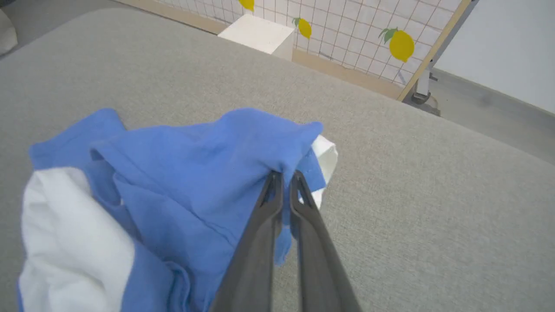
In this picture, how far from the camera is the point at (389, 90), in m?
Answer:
Around 0.805 m.
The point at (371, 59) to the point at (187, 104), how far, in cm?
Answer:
I get 70.7 cm.
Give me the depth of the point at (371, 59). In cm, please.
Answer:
Maybe 75.0 cm.
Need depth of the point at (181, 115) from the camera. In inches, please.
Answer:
About 10.5 in from the camera.
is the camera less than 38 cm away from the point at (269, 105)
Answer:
Yes
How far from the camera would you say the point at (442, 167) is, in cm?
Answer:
Depth: 25.3 cm.
